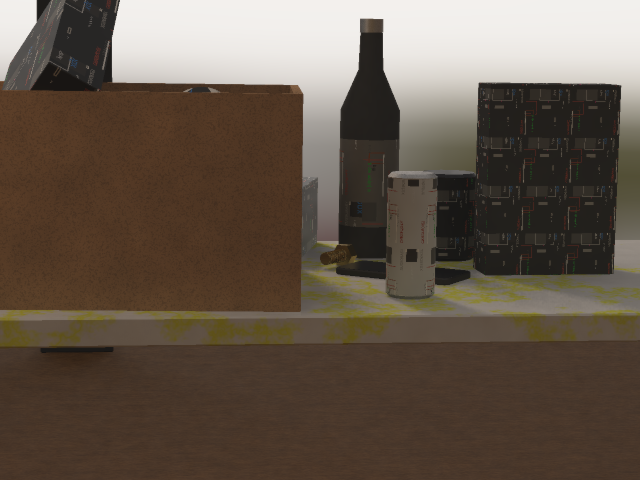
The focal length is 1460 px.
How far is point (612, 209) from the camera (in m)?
1.74
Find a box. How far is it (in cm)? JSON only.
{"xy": [546, 178], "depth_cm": 172.3}
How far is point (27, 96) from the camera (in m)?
1.44
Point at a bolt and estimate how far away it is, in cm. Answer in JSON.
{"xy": [339, 255], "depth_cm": 177.3}
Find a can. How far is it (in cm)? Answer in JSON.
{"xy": [455, 215], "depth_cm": 182.3}
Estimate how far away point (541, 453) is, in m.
3.90
